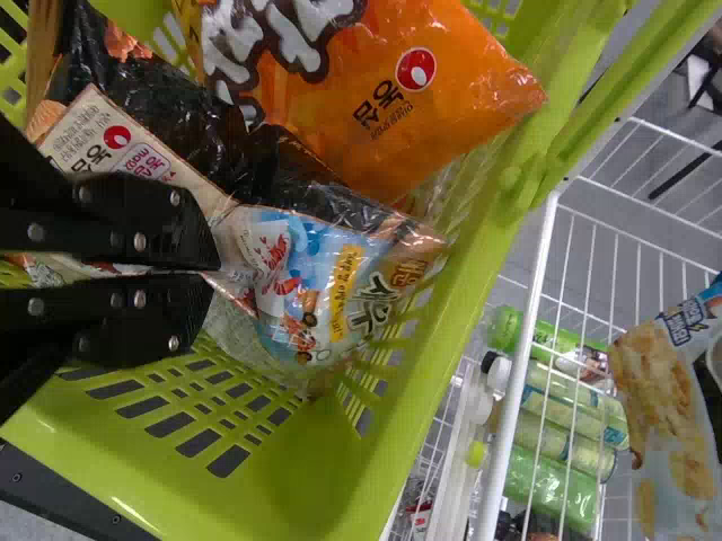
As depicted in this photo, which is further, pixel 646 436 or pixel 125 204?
pixel 646 436

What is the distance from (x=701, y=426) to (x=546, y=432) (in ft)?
0.975

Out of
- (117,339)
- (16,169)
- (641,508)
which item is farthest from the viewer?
(641,508)

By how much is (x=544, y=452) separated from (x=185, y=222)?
55.5 centimetres

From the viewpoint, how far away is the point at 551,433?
21.85 inches

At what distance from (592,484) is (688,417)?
12.15 inches

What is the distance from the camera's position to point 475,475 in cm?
57.2

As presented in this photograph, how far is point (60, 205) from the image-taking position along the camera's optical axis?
0.110 metres

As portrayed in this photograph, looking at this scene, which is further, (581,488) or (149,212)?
(581,488)

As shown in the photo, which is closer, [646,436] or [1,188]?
[1,188]

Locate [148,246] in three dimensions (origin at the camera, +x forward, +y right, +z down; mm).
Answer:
(130, -64, -6)

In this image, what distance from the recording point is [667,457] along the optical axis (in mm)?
297

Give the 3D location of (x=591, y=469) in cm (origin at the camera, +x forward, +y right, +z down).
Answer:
(54.5, 27.9, 25.1)

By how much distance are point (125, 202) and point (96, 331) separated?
0.036 metres

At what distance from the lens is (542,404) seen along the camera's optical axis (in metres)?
0.553

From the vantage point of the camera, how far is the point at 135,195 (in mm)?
126

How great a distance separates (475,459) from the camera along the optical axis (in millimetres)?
556

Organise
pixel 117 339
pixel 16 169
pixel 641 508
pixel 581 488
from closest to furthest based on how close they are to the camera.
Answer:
pixel 16 169, pixel 117 339, pixel 641 508, pixel 581 488

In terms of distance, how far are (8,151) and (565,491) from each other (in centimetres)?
60.4

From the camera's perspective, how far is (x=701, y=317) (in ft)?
1.011

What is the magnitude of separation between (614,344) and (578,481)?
0.266m

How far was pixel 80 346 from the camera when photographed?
4.27 inches

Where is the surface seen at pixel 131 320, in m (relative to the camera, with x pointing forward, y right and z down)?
(0.123, -0.065, 0.015)
